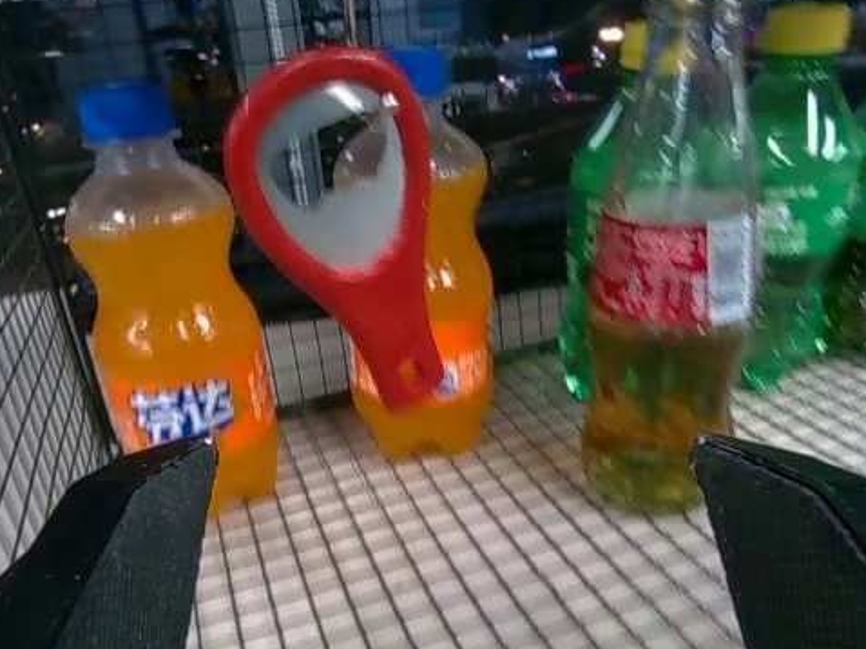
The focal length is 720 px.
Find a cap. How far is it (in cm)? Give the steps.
Pixel: (116, 113)
Opposite edges: (81, 116), (169, 106)
Apparent span = sqrt((169 - 81)**2 + (116 - 106)**2) = 89 px
Physical span ~ 3.0 cm
Distance = focal length * physical span / apparent span = 720 * 3.0 / 89 = 24.3 cm
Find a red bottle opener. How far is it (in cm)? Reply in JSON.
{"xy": [366, 267], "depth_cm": 25.6}
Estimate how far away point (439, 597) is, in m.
0.242
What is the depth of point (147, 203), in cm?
24.5
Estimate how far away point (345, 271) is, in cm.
25.4
